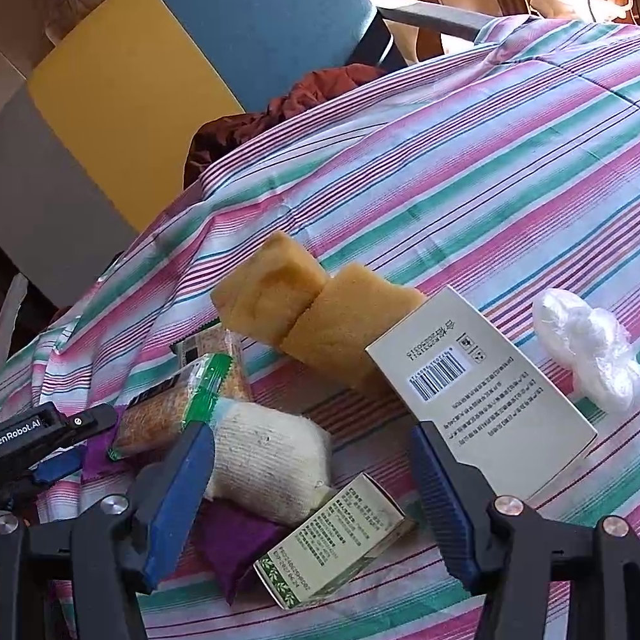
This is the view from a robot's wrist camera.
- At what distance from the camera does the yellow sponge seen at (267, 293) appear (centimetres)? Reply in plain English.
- From where the picture was taken, the yellow sponge seen at (267, 293) is about 21.1 centimetres away.
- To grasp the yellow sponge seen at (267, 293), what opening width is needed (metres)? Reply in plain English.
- The yellow sponge seen at (267, 293) measures 0.060 metres across.
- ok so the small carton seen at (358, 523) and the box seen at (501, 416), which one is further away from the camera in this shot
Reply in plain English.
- Seen from the camera, of the small carton seen at (358, 523) and the box seen at (501, 416) the further one is the small carton.
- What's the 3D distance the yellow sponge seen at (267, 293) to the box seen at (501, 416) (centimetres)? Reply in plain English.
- Straight-line distance, the yellow sponge seen at (267, 293) to the box seen at (501, 416): 13.4 centimetres.
